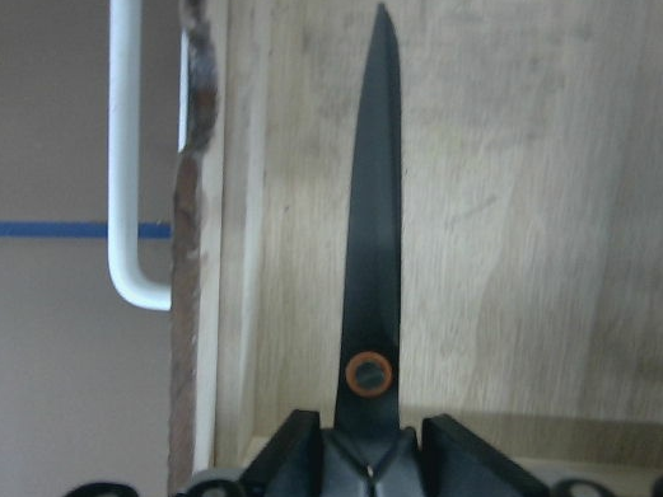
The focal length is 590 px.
Prompt: How much distance lies between the surface at (208,205) and the surface at (624,279), point to point?
A) 19 centimeters
B) 29 centimeters
C) 46 centimeters
D) 72 centimeters
Response: A

Prompt: distance camera the surface at (323,106)
A) 26 centimeters
B) 42 centimeters
Response: A

Prompt: Of the surface at (57,51) and the surface at (605,155), which is a longer way from the camera?
A) the surface at (57,51)
B) the surface at (605,155)
Response: A

Prompt: Is the surface at (624,279) less than 10 centimeters out from the lens?
A) No
B) Yes
Response: A

Prompt: How much distance separates the camera from the surface at (125,130)?
A) 14 centimeters
B) 9 centimeters
C) 23 centimeters
Response: C

